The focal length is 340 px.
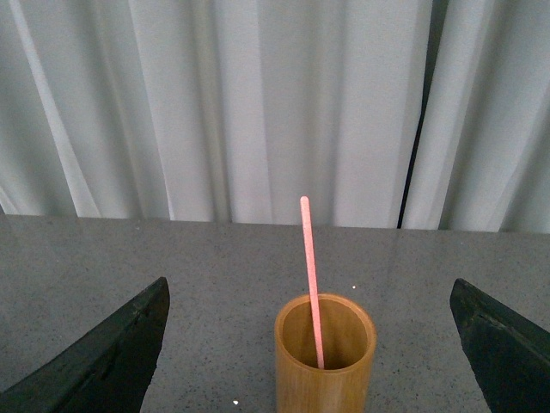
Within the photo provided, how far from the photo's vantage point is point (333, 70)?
20.28 inches

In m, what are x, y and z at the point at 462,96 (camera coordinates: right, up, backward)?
(0.284, 0.172, -0.513)

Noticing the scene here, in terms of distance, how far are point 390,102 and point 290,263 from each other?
0.969 feet

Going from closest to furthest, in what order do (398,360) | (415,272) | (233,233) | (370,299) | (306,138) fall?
(398,360) < (370,299) < (415,272) < (306,138) < (233,233)

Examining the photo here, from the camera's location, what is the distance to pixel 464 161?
60.7cm

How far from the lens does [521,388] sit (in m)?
0.075

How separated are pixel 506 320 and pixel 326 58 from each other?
498 millimetres

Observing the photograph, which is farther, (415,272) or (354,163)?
(354,163)

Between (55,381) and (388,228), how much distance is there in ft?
2.083

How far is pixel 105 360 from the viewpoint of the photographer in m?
0.068

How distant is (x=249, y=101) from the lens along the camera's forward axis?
53.4 centimetres

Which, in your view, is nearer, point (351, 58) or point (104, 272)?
point (351, 58)

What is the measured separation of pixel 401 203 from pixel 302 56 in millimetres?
320

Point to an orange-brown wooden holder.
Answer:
(324, 365)

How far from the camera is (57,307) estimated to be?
0.480 metres

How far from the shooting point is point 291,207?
2.119ft

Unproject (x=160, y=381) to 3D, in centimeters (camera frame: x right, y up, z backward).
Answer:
(-12.9, -19.1, -38.1)

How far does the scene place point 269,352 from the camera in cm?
41.1
